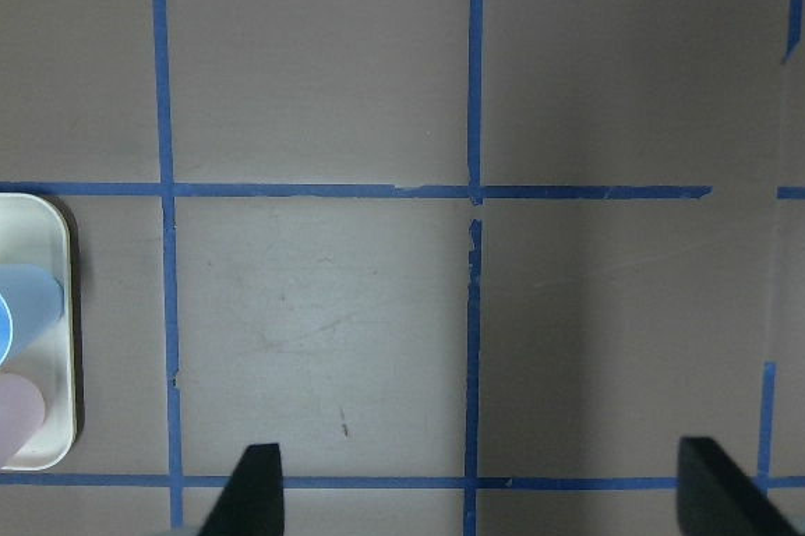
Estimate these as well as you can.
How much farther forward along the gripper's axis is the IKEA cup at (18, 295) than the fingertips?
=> Around 286 millimetres forward.
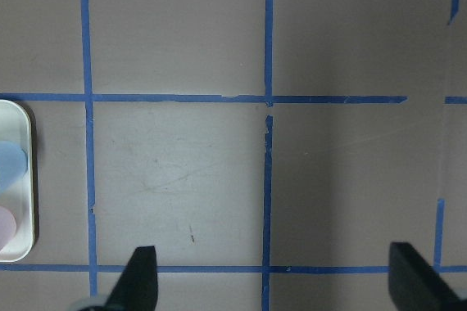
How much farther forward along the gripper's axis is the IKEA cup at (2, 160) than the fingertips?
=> Around 288 millimetres forward.
